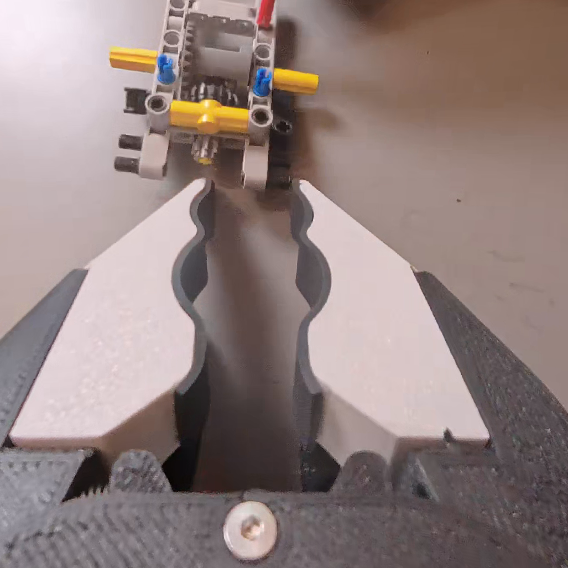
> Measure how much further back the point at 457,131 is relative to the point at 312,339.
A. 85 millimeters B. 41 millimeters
A. 85 millimeters
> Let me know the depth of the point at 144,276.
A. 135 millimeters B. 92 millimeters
B. 92 millimeters
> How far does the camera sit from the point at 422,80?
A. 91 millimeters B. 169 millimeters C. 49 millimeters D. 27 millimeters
B. 169 millimeters
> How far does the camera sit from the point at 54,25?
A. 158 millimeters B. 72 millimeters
A. 158 millimeters
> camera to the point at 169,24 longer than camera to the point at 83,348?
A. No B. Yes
B. Yes
